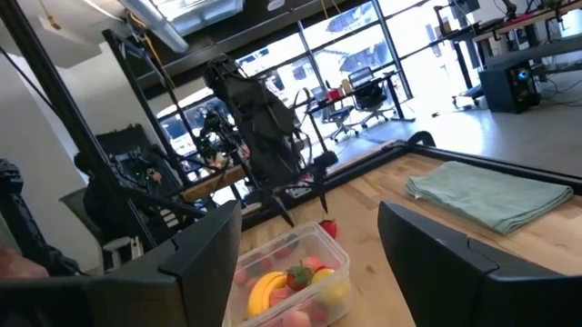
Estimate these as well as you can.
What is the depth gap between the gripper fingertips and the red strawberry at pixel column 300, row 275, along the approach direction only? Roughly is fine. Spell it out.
Twenty-four centimetres
